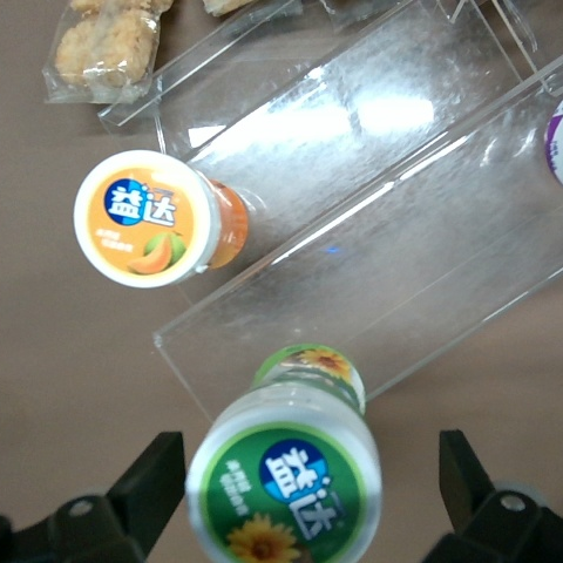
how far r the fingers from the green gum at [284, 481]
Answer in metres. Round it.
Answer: I estimate 0.03 m.
